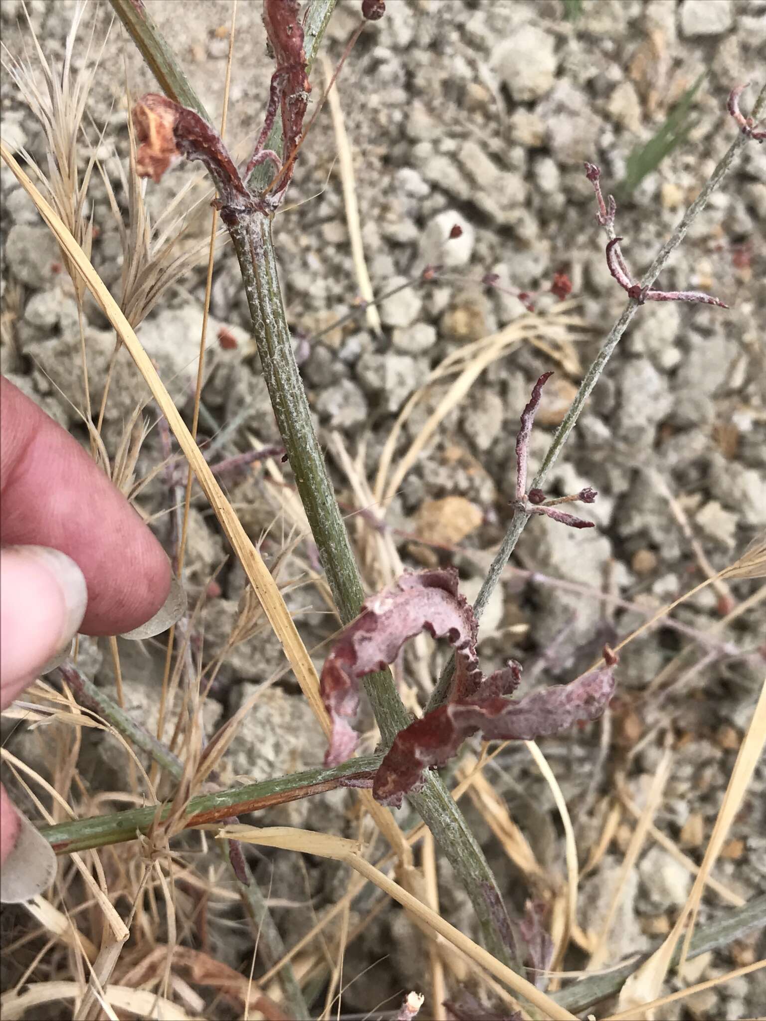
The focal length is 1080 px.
The green plant stem at 293,409 — how wide is it in reality (mm)? Tell me briefly. Answer: About 4 mm.
Where along the depth axis is the reddish dried leaf at 491,727, counting from the camera (mm)? Answer in a sentence. Answer: I'd say 110 mm.
Depth to the green plant stem at 293,409, please. Answer in mm. Tell me briefly. Answer: Close to 126 mm.
